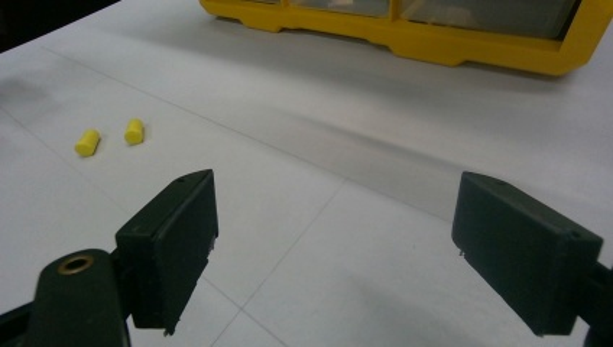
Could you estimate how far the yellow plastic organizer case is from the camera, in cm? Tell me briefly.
That's 21.1 cm.
